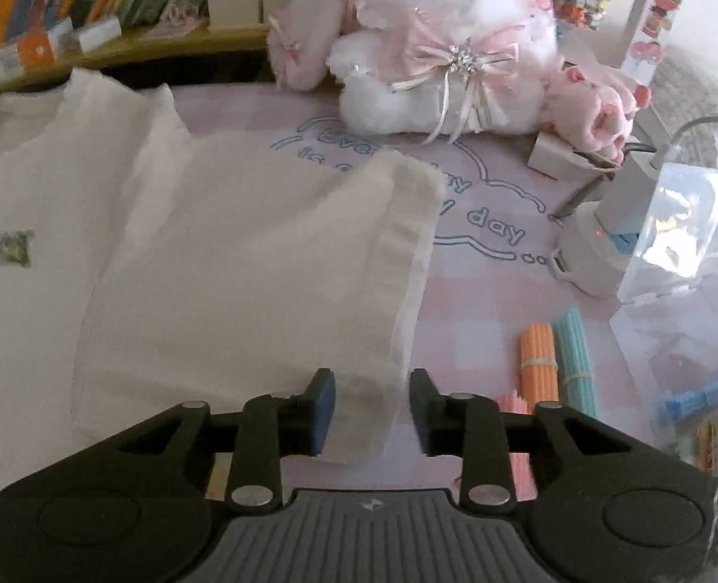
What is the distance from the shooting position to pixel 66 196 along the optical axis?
0.742 feet

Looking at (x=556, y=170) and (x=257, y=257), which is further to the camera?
(x=556, y=170)

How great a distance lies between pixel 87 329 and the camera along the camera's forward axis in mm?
181

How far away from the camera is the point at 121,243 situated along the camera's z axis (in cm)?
21.1

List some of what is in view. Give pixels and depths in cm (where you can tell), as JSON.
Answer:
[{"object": "pink checked table mat", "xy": [470, 311], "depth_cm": 19.6}, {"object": "shirt sleeve", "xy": [275, 268], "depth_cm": 20.4}, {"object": "shirt chest emblem", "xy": [2, 247]}]

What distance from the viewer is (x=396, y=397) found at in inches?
6.59

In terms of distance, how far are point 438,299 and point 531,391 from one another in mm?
65

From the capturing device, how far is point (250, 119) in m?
0.28

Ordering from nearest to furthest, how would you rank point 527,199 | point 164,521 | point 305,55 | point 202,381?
point 164,521, point 202,381, point 527,199, point 305,55

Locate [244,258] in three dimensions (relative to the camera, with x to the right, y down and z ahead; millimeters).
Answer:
(-61, -17, 206)

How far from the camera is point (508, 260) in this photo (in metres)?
0.21

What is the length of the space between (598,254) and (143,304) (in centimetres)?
24.6

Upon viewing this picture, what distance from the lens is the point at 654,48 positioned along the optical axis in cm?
23.5

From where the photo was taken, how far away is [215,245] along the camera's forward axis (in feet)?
0.69

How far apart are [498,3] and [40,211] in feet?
1.12

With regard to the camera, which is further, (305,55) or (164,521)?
(305,55)

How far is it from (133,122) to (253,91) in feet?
0.35

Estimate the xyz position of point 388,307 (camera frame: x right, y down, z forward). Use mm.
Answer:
(14, 7, 193)
